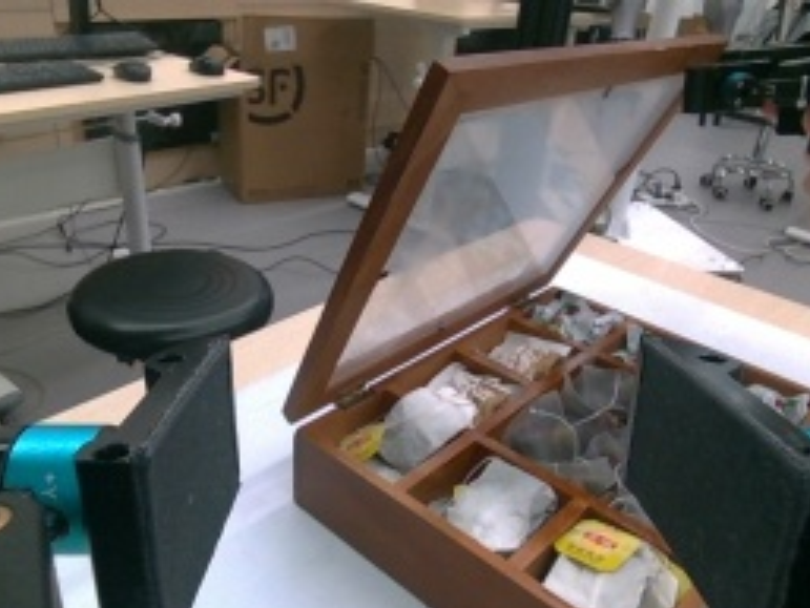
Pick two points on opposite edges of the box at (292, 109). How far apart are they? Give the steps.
Physical span ≈ 53.8 cm
Edges: (222, 106), (363, 112)
Span in the image = √((363 - 222)² + (112 - 106)²) = 141 px
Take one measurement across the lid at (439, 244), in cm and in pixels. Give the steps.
Physical span ≈ 20.5 cm
Edges: (318, 408), (587, 46)
Span in the image = √((587 - 318)² + (408 - 46)²) = 451 px
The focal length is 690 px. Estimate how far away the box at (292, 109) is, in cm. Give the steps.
Distance from the camera = focal length × physical span / span in the image = 690 × 53.8 / 141 = 263.3 cm
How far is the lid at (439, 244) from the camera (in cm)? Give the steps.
Distance from the camera = focal length × physical span / span in the image = 690 × 20.5 / 451 = 31.4 cm
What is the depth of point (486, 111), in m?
0.261
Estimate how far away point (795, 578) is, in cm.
7.3
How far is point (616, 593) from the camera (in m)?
0.269
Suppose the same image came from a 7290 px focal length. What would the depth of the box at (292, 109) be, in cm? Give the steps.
Distance from the camera = focal length × physical span / span in the image = 7290 × 53.8 / 141 = 2781.6 cm
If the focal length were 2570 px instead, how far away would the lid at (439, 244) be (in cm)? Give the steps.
Distance from the camera = focal length × physical span / span in the image = 2570 × 20.5 / 451 = 116.8 cm
